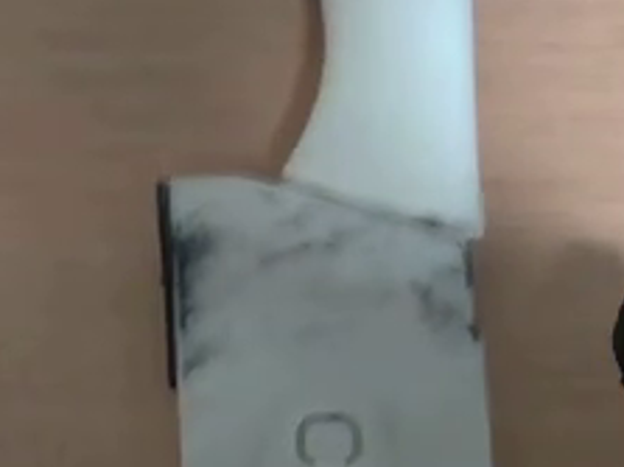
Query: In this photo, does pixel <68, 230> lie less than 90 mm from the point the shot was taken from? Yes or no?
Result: no
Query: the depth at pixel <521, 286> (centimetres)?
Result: 16.7 cm
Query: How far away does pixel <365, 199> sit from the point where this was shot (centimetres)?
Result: 15.5 cm
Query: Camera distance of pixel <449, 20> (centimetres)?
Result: 16.2 cm
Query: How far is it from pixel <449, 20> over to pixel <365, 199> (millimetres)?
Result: 34 mm
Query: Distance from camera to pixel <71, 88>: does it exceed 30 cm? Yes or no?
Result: no
